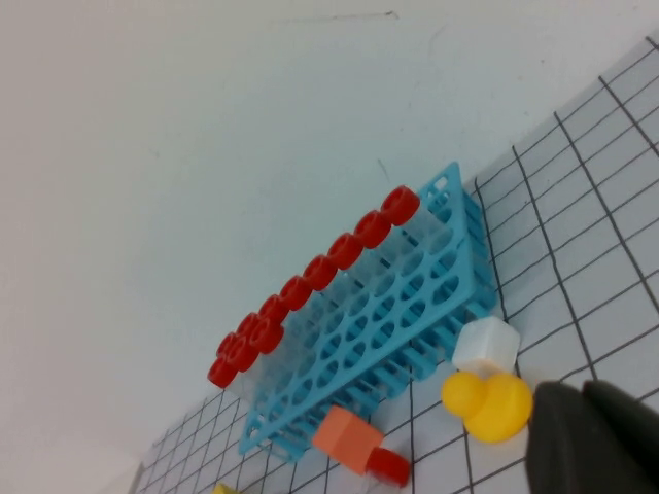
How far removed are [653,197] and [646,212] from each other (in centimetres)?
1.3

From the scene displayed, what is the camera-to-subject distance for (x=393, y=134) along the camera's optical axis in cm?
61.2

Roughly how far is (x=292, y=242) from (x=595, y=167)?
331 millimetres

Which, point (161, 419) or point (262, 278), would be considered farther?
point (161, 419)

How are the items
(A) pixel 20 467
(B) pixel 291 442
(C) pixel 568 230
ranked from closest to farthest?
1. (C) pixel 568 230
2. (B) pixel 291 442
3. (A) pixel 20 467

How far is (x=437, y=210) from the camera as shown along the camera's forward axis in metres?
0.535

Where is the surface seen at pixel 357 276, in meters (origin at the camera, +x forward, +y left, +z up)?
(0.510, -0.030, -0.018)

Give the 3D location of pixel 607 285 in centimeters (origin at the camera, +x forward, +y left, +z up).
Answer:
(39.0, -17.8, -1.9)

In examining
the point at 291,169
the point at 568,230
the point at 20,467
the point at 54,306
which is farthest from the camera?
the point at 20,467

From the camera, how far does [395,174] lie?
636 mm

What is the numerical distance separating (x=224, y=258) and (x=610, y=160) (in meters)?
0.420

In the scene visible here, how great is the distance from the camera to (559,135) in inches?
21.51

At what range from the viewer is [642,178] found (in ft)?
1.409

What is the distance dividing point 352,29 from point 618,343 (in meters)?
0.359

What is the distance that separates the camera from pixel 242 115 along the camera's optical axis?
622mm

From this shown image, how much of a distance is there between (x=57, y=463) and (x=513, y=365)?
2.645 feet

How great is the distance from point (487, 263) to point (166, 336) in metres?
0.460

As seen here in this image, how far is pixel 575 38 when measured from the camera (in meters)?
0.547

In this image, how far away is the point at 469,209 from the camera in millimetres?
546

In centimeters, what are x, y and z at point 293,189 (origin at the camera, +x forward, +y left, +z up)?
(66.0, 2.9, 7.0)

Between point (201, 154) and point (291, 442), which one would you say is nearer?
point (291, 442)

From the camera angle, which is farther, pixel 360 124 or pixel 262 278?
pixel 262 278

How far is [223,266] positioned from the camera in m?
0.728
